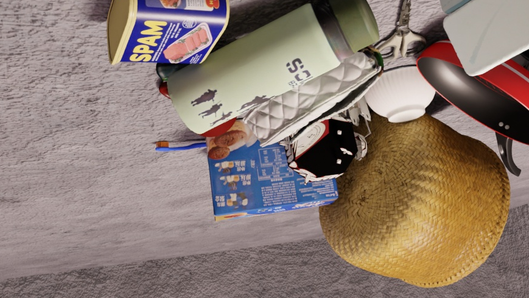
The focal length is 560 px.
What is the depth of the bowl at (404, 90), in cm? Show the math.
Endpoints: (417, 66), (377, 114)
Actual span ≈ 9.8 cm
Apparent span = √((417 - 377)² + (114 - 66)²) = 62 px
Depth = focal length × actual span / apparent span = 560 × 9.8 / 62 = 88.5 cm
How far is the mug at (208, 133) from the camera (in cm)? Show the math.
Endpoints: (158, 87), (232, 126)
Actual span ≈ 11.0 cm
Apparent span = √((232 - 158)² + (126 - 87)²) = 84 px
Depth = focal length × actual span / apparent span = 560 × 11.0 / 84 = 73.3 cm
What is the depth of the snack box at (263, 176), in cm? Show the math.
Endpoints: (209, 181), (335, 181)
Actual span ≈ 21.2 cm
Apparent span = 335 - 209 = 126 px
Depth = focal length × actual span / apparent span = 560 × 21.2 / 126 = 94.2 cm
